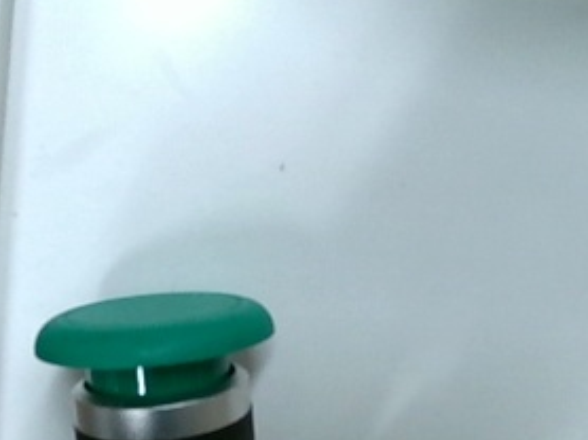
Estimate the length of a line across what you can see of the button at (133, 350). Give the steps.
Actual size ≈ 3.9 cm
Endpoints: (39, 356), (259, 343)
Size in pixels = √((259 − 39)² + (356 − 343)²) = 220 px
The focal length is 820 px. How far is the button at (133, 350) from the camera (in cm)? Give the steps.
Depth = focal length × actual size ÷ size in pixels = 820 × 3.9 ÷ 220 = 14.5 cm
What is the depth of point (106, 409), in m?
0.13
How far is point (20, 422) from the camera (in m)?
0.22
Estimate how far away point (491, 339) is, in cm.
22.0
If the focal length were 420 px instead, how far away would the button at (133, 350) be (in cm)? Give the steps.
Depth = focal length × actual size ÷ size in pixels = 420 × 3.9 ÷ 220 = 7.4 cm
